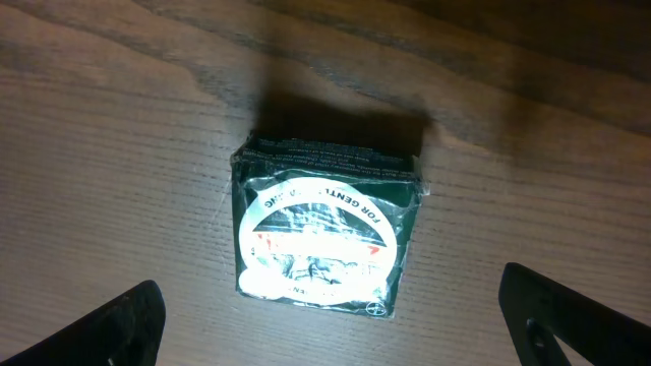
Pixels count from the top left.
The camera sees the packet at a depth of 107 mm.
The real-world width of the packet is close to 60 mm.
